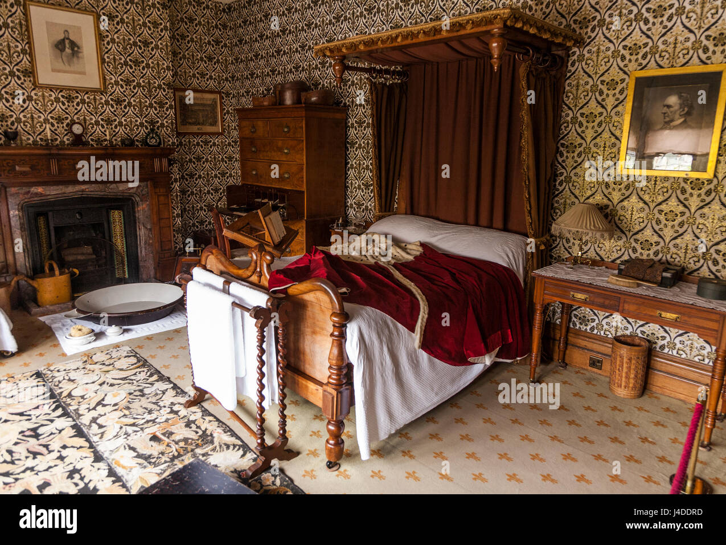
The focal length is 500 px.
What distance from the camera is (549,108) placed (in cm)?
388

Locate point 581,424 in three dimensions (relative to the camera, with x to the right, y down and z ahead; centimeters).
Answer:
(144, 100, 329)

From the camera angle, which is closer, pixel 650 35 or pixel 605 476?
pixel 605 476

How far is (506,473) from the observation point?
9.16ft

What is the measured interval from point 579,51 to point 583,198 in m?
1.11

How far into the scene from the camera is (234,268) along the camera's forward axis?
10.8 feet

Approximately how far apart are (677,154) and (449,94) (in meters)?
1.92

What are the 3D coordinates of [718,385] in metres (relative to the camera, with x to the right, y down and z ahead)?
(2.11, 0.67, 2.98)

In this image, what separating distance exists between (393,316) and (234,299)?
93 cm

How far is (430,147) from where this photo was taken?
478 cm

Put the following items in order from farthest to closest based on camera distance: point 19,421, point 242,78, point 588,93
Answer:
point 242,78 → point 588,93 → point 19,421

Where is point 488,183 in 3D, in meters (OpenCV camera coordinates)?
(1.09, -0.77, 4.37)

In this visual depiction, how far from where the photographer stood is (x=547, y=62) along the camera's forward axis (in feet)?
12.3

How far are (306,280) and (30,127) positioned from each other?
4.35 meters

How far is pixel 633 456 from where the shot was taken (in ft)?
9.70

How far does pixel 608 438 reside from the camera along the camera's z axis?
3145 mm

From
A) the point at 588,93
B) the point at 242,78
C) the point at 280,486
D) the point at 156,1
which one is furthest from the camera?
the point at 242,78

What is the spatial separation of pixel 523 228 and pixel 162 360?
3.24m

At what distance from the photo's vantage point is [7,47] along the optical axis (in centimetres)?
504

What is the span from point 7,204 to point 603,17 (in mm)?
5708

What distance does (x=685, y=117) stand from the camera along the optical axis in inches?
133

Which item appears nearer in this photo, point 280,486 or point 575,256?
point 280,486

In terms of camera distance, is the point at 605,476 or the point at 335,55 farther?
the point at 335,55
